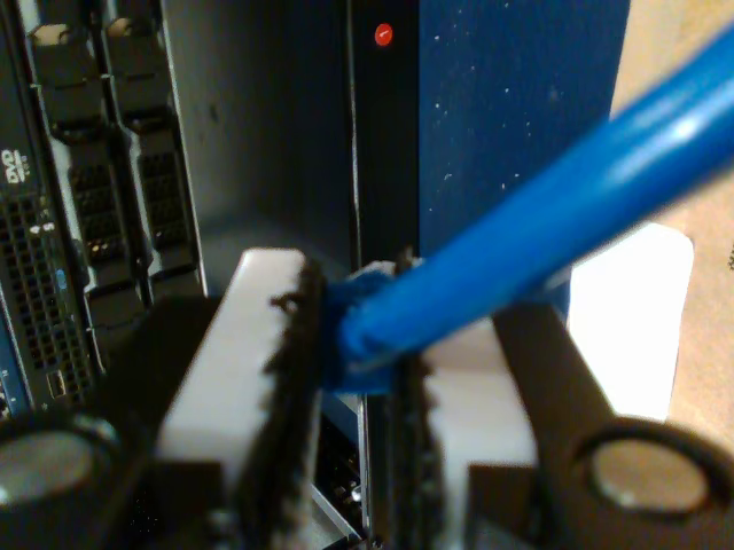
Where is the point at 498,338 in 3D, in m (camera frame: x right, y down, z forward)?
(0.015, 0.008, 0.084)

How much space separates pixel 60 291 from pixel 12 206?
0.140 feet

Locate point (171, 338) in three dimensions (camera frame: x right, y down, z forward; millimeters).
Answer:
(-24, 8, 82)

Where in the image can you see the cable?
[540,218]

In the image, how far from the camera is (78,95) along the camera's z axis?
284mm

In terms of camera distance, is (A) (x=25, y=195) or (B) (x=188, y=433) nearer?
(B) (x=188, y=433)

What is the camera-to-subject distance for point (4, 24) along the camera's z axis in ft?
0.856

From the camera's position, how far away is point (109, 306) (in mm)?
321

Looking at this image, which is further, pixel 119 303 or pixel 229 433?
pixel 119 303

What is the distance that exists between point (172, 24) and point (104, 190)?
0.077 m

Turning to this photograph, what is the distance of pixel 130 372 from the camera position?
0.245 ft

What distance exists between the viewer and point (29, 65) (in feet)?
0.890

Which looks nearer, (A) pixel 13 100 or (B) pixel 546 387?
(B) pixel 546 387

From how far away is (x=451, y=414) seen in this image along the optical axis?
0.230ft

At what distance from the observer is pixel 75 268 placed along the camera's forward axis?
1.003 ft

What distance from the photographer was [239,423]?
0.222 feet

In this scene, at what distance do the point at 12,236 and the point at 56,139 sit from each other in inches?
1.75
